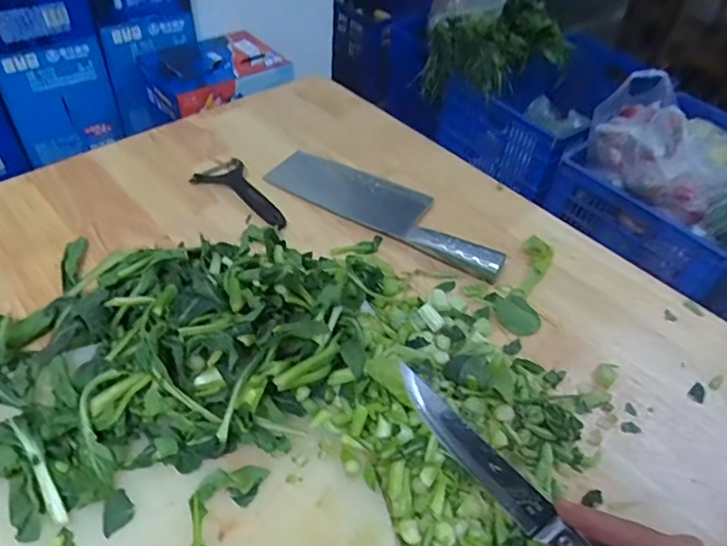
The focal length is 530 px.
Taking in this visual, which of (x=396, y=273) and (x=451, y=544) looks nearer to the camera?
(x=451, y=544)

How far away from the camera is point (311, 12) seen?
1550 mm

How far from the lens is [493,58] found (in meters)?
1.70

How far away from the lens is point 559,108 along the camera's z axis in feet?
6.47

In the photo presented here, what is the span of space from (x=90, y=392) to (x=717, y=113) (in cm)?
174.5

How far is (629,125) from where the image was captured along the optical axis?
1.26 metres

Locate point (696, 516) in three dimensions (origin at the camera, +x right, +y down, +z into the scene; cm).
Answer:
(26.3, 19.2, 41.6)

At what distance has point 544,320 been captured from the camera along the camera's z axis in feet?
1.78

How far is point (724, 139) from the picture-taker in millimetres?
1430

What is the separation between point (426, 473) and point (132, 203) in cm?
46.2

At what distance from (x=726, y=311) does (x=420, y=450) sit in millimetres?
1226

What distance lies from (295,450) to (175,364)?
109 mm

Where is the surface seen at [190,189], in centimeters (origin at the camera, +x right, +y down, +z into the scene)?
(-21.0, -10.2, 64.4)

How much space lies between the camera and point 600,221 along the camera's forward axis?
1.37 meters

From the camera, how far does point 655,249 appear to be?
1.30 m

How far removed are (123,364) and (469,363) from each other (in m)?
0.28

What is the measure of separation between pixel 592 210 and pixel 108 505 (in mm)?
1317

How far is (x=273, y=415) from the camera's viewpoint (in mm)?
396

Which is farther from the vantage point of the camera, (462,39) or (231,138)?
(462,39)

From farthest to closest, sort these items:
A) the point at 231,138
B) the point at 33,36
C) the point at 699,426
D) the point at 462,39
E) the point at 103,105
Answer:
the point at 462,39
the point at 103,105
the point at 33,36
the point at 231,138
the point at 699,426

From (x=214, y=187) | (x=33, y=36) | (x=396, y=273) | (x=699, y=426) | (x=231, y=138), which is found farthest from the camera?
(x=33, y=36)

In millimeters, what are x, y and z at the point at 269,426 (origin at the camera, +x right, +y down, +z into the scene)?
(-70, 114, 393)

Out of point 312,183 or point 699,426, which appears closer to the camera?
point 699,426
